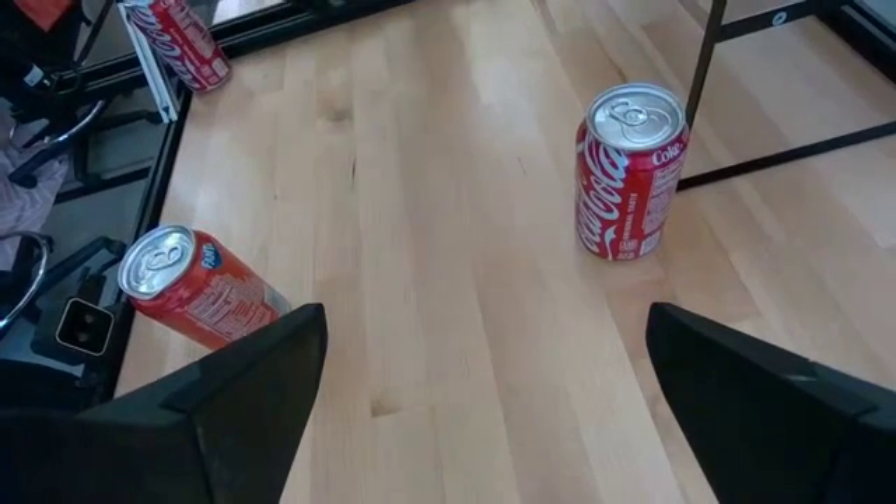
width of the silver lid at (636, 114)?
It's about 5.3 centimetres across.
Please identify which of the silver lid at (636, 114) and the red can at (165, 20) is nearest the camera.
Pretty sure it's the silver lid.
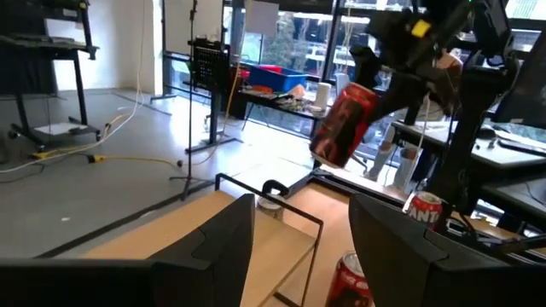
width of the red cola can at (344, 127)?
It's about 5.8 centimetres across.
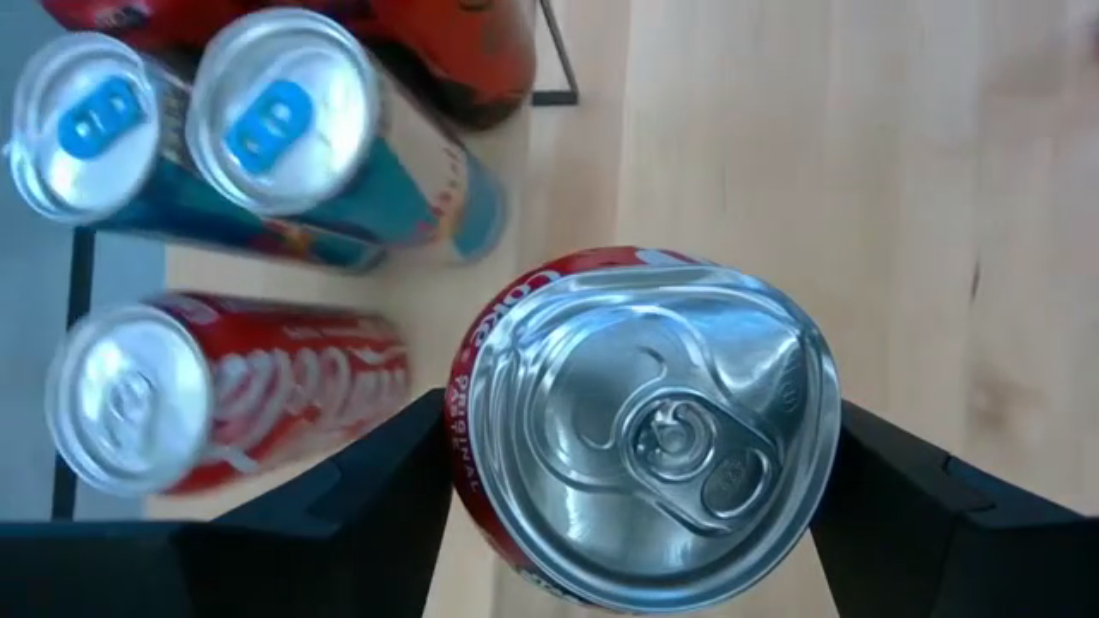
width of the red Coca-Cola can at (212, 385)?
It's about 5.9 centimetres across.
